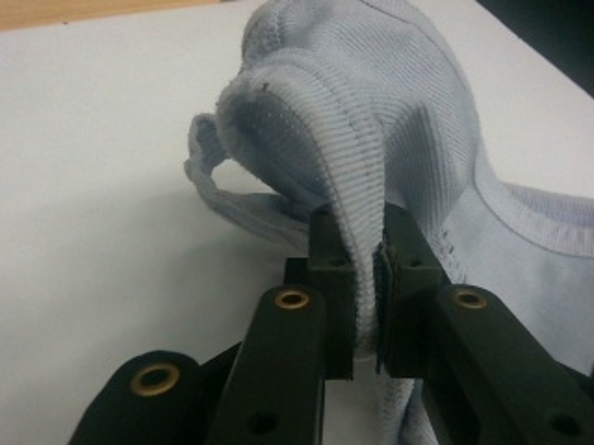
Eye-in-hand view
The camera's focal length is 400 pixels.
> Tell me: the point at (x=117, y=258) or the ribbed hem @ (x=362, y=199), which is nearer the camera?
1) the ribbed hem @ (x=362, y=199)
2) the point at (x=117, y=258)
1
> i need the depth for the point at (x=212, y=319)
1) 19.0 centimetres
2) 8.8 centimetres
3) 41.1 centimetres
1
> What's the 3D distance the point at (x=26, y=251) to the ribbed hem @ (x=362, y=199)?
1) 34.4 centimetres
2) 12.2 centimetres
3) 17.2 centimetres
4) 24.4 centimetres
3
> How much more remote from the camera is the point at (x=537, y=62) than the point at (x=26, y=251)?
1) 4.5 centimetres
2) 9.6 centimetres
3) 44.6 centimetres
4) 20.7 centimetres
4
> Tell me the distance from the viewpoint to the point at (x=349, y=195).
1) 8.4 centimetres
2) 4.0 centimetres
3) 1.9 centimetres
1
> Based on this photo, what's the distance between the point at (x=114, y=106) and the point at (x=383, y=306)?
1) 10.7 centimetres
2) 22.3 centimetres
2
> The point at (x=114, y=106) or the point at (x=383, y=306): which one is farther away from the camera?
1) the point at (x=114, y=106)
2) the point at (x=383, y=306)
1
